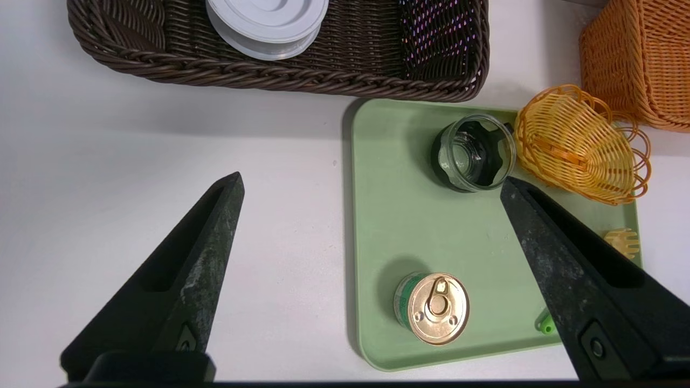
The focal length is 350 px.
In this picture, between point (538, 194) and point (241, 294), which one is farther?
point (241, 294)

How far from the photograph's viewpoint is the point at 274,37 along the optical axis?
0.291 meters

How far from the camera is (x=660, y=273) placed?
459 mm

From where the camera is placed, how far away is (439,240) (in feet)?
1.204

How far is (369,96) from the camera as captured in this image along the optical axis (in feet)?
0.853

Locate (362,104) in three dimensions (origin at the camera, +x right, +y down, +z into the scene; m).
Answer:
(0.019, -0.095, 0.358)

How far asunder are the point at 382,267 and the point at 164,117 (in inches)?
9.63

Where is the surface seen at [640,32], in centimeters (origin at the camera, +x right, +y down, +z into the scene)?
(31.9, -17.6, 37.1)

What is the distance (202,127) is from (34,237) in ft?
0.508

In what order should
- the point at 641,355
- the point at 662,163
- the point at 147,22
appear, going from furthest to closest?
the point at 662,163
the point at 147,22
the point at 641,355

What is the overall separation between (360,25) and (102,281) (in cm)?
33.4

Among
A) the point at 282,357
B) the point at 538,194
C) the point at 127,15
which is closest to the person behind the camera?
the point at 538,194

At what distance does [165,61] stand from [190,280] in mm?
192

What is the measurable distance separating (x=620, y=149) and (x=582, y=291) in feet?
1.437

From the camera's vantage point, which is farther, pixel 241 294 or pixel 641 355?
pixel 241 294

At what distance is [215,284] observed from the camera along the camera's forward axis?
0.092 meters

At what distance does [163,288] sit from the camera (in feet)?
0.243

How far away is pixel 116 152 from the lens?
292 mm

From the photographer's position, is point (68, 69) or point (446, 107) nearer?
point (68, 69)

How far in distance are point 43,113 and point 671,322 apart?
38.5 cm

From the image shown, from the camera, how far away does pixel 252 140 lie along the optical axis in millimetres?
324

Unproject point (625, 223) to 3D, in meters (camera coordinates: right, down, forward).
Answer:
(0.365, 0.036, 0.447)

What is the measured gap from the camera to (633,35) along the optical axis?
369mm
